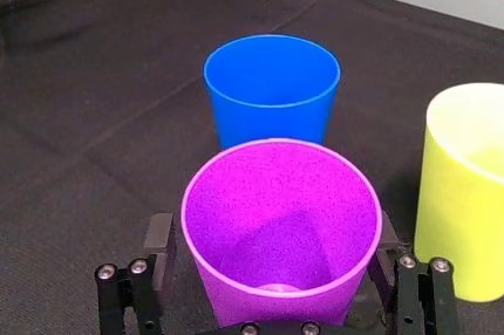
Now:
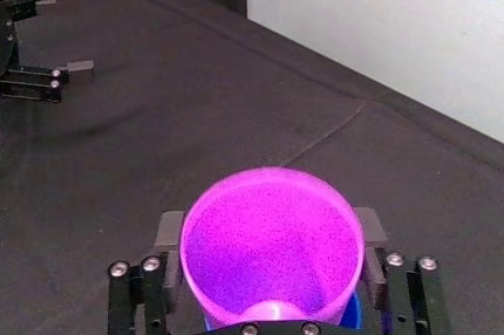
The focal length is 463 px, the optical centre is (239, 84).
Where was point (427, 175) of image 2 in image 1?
[380, 39]
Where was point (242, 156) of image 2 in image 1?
[211, 41]
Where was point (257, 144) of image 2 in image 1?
[224, 32]
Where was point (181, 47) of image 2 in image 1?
out of view
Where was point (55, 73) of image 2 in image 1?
out of view
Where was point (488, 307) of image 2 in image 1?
hidden
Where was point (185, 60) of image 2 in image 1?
out of view
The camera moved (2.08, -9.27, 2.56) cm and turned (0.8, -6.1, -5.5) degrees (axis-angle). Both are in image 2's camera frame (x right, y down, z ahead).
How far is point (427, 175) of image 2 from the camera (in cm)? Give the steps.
In image 1: (380, 39)
Lens distortion: small
Corrected for the turn = (380, 39) rotated by (-0.8, 6.1, 5.5) degrees = (439, 61)
Disparity in y = 61 − 175 = -114 px
Pixels from centre = 61 − 84 = -23 px
Depth = (focal length × move down − pixels from centre × move ahead) ÷ disparity = (463 × (-9.27) − (-23) × 2.56) ÷ (-114) = (-4292.01 − (-58.88)) ÷ (-114) = -4233.13 ÷ (-114) = 37.1 cm
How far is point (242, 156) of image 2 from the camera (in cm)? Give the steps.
In image 1: (211, 41)
Lens distortion: small
Corrected for the turn = (211, 41) rotated by (-0.8, 6.1, 5.5) degrees = (264, 47)
Disparity in y = 47 − 156 = -109 px
Pixels from centre = 47 − 84 = -37 px
Depth = (focal length × move down − pixels from centre × move ahead) ÷ disparity = (463 × (-9.27) − (-37) × 2.56) ÷ (-109) = (-4292.01 − (-94.72)) ÷ (-109) = -4197.29 ÷ (-109) = 38.5 cm
